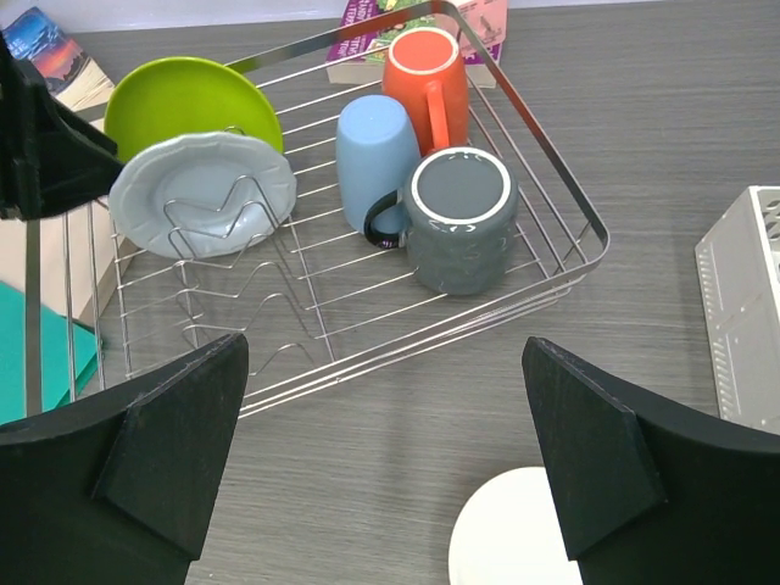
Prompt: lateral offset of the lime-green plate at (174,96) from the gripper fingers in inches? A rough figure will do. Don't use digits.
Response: seven inches to the left

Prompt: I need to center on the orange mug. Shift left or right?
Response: right

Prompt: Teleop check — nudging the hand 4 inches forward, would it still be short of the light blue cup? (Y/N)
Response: Y

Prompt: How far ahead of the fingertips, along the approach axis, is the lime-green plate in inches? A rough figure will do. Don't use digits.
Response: twelve inches

